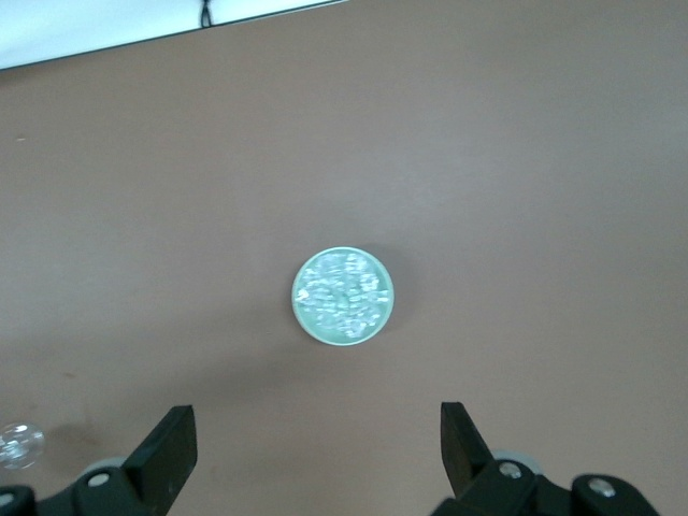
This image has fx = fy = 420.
The off-center distance of the green bowl @ x=342, y=290 from the gripper centerline is 9 mm right.
The range from the camera to the green bowl @ x=342, y=290 is 578 mm.
